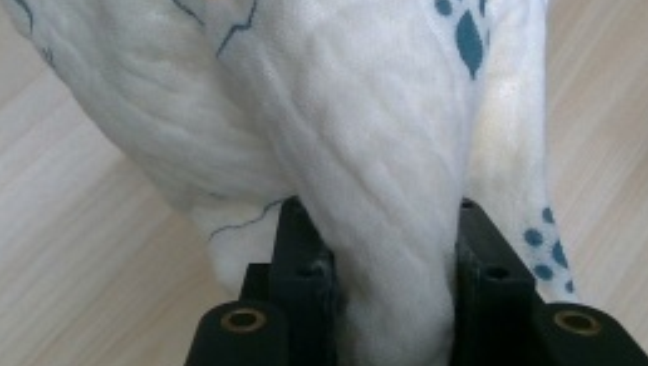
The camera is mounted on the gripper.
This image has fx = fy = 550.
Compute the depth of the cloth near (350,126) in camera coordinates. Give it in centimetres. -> Its depth is about 7.5 centimetres.
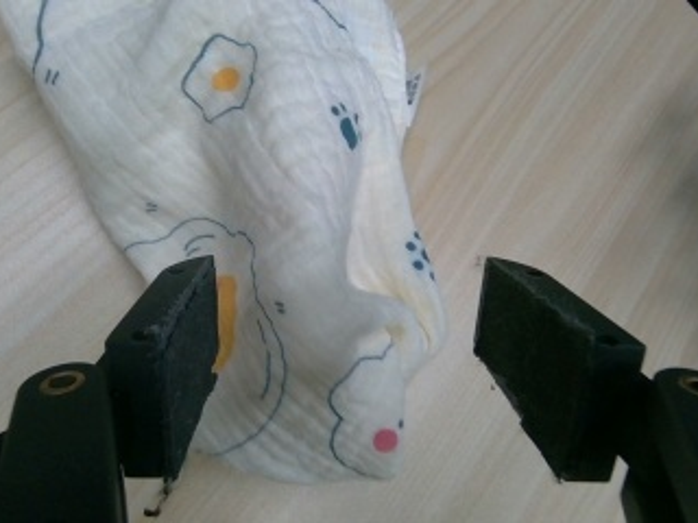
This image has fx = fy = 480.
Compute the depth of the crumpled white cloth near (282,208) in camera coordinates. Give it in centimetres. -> Its depth is about 12.8 centimetres.
